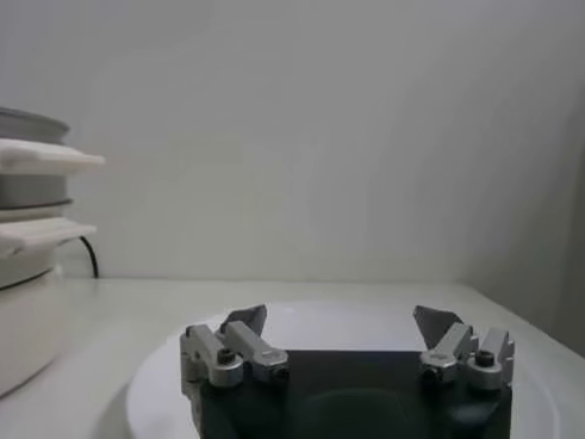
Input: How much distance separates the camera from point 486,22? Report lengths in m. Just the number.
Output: 0.635
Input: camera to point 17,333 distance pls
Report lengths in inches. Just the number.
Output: 12.8
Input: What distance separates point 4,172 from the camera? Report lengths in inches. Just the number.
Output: 11.4
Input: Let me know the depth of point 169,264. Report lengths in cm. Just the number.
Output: 69.0
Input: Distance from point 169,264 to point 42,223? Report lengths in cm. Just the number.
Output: 37.0
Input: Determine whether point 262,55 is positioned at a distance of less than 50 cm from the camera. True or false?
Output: False
